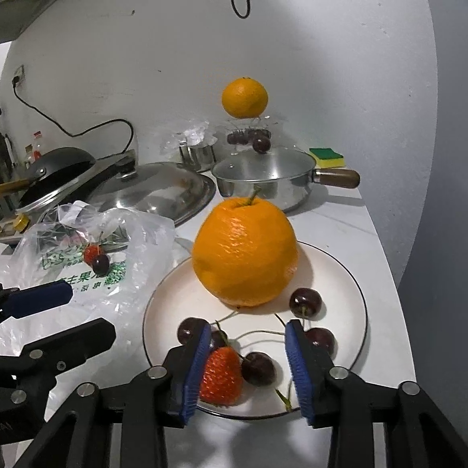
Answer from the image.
Taking the plate at (180,296) as the fixed target, in which direction, right or left, must the small pot at (287,192) travel within the frame? Answer in JSON.
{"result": "left"}

Does the orange at (245,247) measure wider than 4.2 inches? Answer in JSON.
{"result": false}

To get to the strawberry at (222,381), which way along the depth axis does the plate at (180,296) move, closer to the camera or farther from it? Answer in JSON.
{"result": "closer"}

Which vertical direction in the frame gets the plate at (180,296) over to the small pot at (287,192)? Answer in JSON.
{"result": "up"}

How must the small pot at (287,192) translate in the camera frame (left/right, up/down, forward/back) to arrive where the orange at (245,247) is? (Unit: inches) A rough figure will do. Use signs: + is right and up and forward. Answer in JSON.
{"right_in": -2, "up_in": -3, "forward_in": -6}

